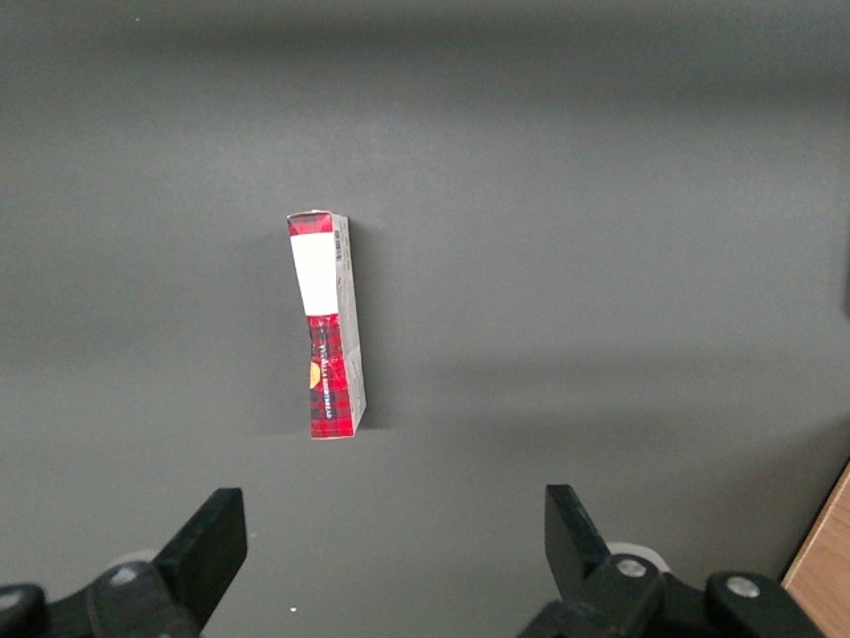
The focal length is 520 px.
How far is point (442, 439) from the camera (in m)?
0.56
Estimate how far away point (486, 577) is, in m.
0.60
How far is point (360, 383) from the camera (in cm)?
54.6
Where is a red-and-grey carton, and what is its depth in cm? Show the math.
Location: (326, 328)
Endpoints: (316, 210), (342, 437)
Apparent size = √((342 − 316)² + (437 − 210)²) = 228 px
Physical size ≈ 21.3 cm
Depth = focal length × physical size ÷ apparent size = 520 × 21.3 ÷ 228 = 48.6 cm
